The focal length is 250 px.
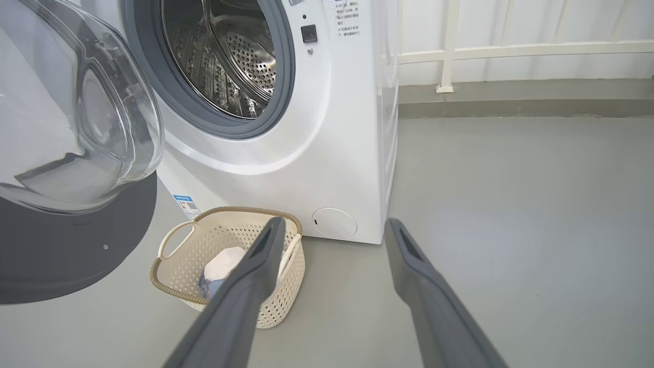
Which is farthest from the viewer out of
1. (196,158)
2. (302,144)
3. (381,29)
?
(196,158)

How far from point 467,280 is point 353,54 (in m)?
0.451

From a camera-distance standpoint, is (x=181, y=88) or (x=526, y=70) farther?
(x=526, y=70)

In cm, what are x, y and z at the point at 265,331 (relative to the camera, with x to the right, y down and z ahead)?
(-11.4, 27.8, 46.7)

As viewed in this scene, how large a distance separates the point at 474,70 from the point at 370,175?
972 millimetres

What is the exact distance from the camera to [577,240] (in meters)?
0.500

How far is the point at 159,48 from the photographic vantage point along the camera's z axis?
0.456 metres

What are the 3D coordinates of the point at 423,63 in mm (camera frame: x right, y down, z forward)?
(409, -508, 1056)

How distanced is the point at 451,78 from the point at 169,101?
112.0 cm

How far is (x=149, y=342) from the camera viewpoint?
490mm

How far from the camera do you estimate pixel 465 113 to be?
3.344 feet

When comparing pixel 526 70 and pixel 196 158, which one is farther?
pixel 526 70

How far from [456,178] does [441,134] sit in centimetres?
28.5

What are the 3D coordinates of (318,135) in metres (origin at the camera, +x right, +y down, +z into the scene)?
(-0.013, -0.081, 0.433)

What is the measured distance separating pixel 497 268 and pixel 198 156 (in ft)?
2.204

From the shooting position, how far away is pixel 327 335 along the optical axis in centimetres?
44.3

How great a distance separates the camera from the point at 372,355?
0.406 metres

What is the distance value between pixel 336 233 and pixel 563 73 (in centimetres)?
116.2

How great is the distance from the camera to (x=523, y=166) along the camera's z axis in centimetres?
71.8

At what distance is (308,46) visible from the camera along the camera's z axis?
1.196 ft

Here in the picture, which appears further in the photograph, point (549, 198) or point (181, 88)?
point (549, 198)

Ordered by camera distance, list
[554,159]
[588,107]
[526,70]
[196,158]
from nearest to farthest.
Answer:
[196,158] → [554,159] → [588,107] → [526,70]

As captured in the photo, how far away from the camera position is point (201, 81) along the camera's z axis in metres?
0.515
